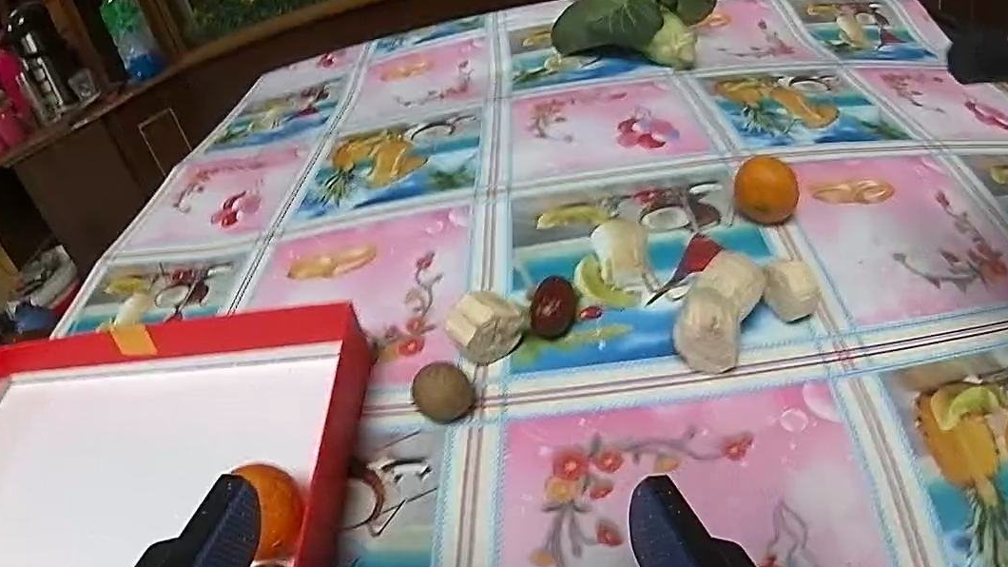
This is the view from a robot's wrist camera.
would the beige chunk at x=486, y=322 be more than 0.014m across
Answer in JSON. -> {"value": true}
Distance of the beige chunk at x=486, y=322 from the lens? Measure in meters. Answer in JSON. -> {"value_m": 0.219}
